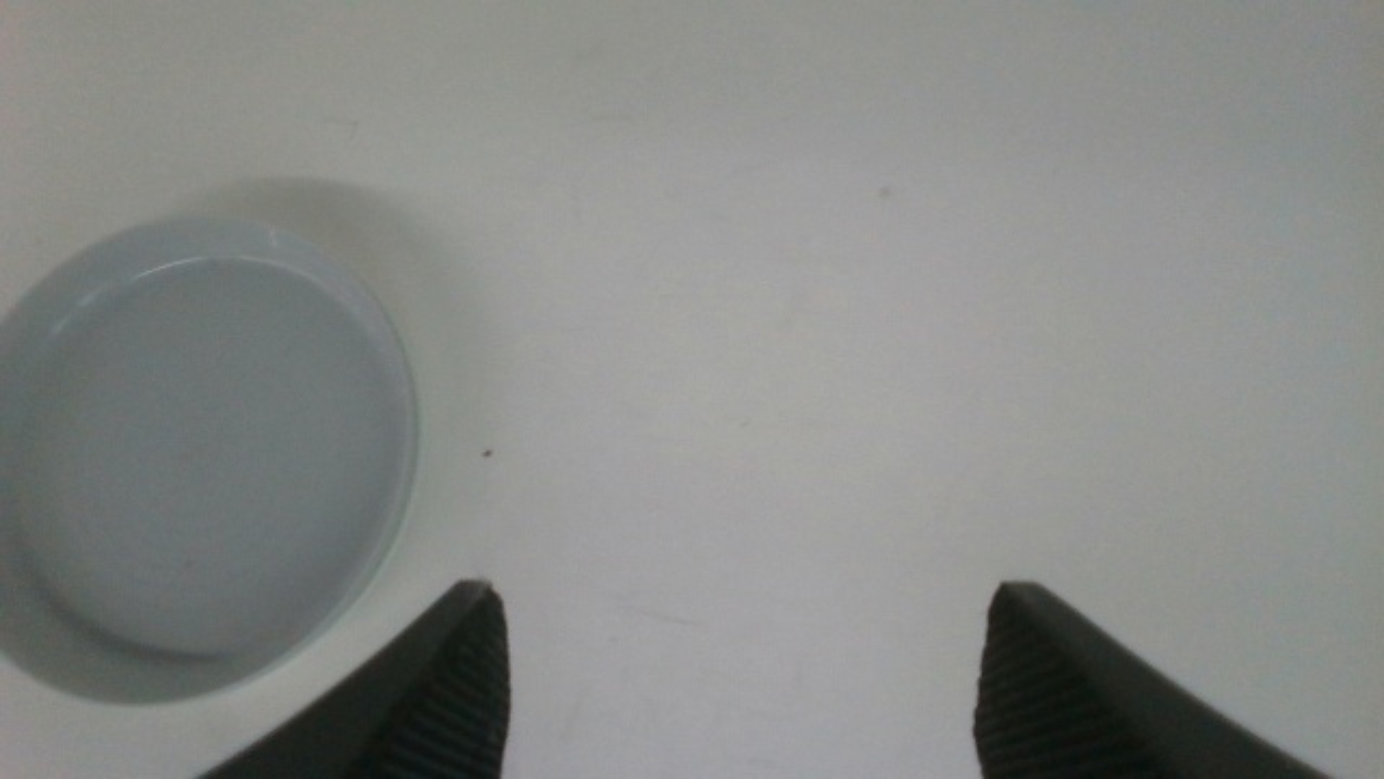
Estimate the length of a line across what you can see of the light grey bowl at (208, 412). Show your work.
Real size ≈ 19.0 cm
Edge pixels: (208, 219), (208, 689)
Size in pixels = 689 - 219 = 470 px
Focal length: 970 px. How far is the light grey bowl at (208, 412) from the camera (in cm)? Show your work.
Distance = focal length * real size / size in pixels = 970 * 19.0 / 470 = 39.2 cm
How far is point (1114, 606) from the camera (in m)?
0.34
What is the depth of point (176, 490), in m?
0.39
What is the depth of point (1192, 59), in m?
0.39
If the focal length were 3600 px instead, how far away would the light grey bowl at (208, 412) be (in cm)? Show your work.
Distance = focal length * real size / size in pixels = 3600 * 19.0 / 470 = 145.5 cm
